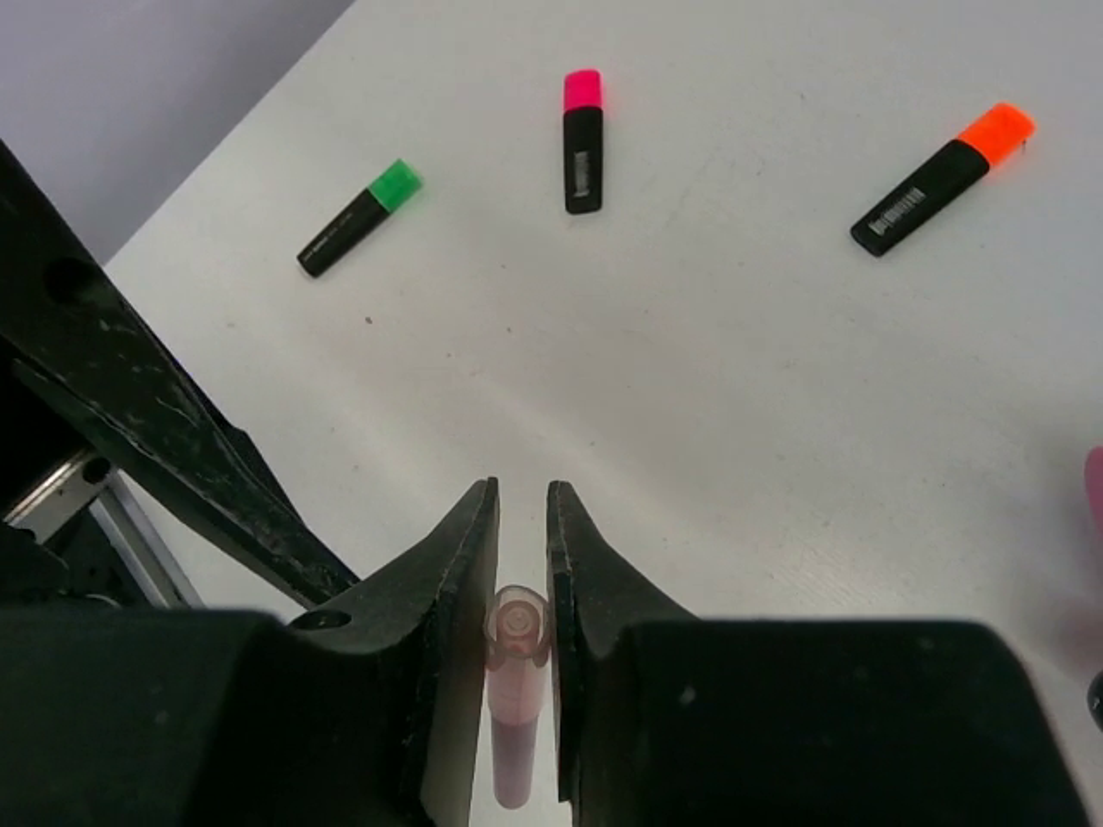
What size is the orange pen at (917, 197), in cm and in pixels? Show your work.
Actual size ≈ 10.8 cm
Endpoints: (858, 244), (1023, 113)
Apparent size = √((1023 − 858)² + (244 − 113)²) = 211 px
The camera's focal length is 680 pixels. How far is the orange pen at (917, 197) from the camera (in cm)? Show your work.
Depth = focal length × actual size ÷ apparent size = 680 × 10.8 ÷ 211 = 34.8 cm
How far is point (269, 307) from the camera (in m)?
0.496
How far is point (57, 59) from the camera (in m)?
0.498
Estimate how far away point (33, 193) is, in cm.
10.2
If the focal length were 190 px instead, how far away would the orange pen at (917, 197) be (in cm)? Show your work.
Depth = focal length × actual size ÷ apparent size = 190 × 10.8 ÷ 211 = 9.7 cm
